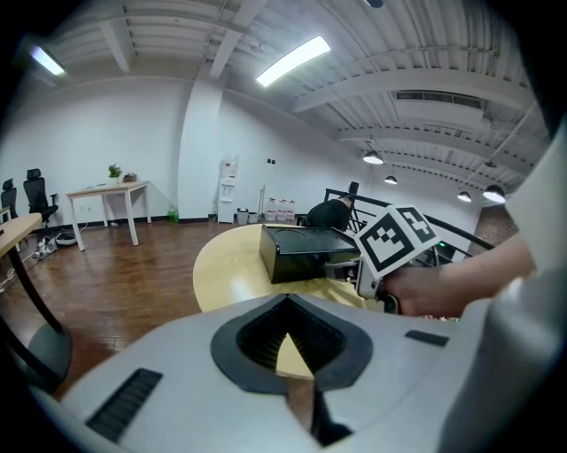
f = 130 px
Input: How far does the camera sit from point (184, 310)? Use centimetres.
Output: 73.3 centimetres
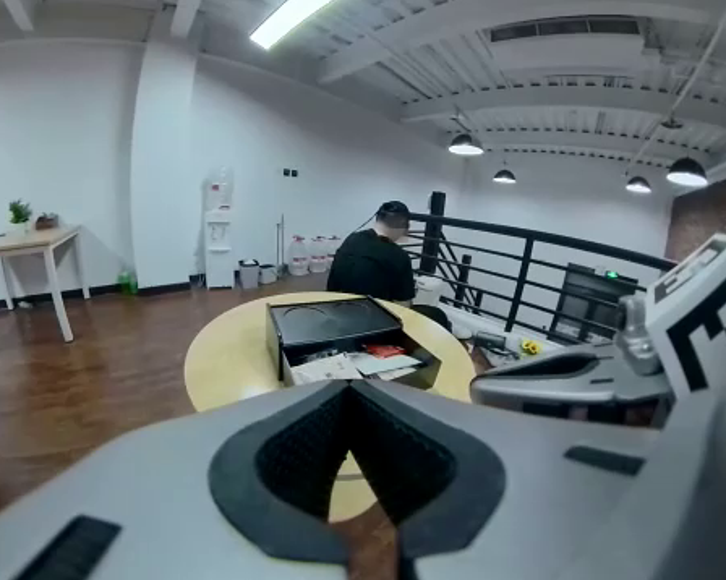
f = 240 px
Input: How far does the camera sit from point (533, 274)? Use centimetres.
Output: 457.8 centimetres
